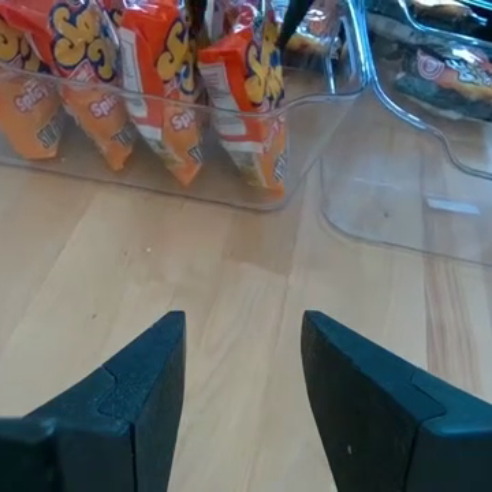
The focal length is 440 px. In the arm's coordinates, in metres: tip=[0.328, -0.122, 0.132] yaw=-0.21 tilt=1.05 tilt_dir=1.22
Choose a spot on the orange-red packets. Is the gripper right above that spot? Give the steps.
Orange-red packets: at (129, 82)
Going straight down, the gripper lands at: (159, 464)
Gap right in the picture ≈ -0.041 m
Gap up in the picture ≈ 0.177 m
Picture right, in the arm's axes = (cos(yaw), sin(yaw)) = (cos(-0.21), sin(-0.21)) = (0.978, -0.208)
Picture up, in the arm's axes = (-sin(yaw), cos(yaw)) = (0.208, 0.978)
Move = gap right × picture right + gap up × picture up = -0.041 × (0.978, -0.208) + 0.177 × (0.208, 0.978) = (-0.003, 0.182) m
Goal = tip + move = (0.328, -0.122) + (-0.003, 0.182) = (0.325, 0.060) m
Distance to move = √((-0.003)² + 0.182²) = 0.182 m
Lined up (within 0.02 m)? 0.182 ≥ 0.02, so no
